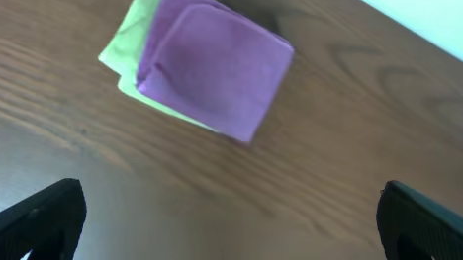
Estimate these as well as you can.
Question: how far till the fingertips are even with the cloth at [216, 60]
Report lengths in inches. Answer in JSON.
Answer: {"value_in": 9.1}

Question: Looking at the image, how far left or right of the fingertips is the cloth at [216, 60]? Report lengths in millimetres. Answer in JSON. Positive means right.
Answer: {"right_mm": -12}

